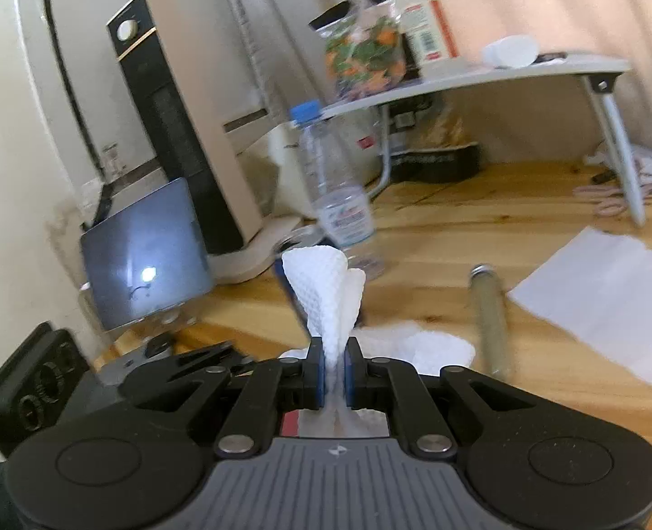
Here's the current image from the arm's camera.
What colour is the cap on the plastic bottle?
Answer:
Blue
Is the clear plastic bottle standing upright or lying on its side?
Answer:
Upright
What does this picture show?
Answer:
A black gripper holds a white textured paper towel over a wooden table, with a plastic bottle, a dark-screened device and a small raised shelf behind it.
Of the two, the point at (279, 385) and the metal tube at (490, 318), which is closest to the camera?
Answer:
point at (279, 385)
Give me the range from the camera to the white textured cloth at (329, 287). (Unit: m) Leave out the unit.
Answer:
0.137
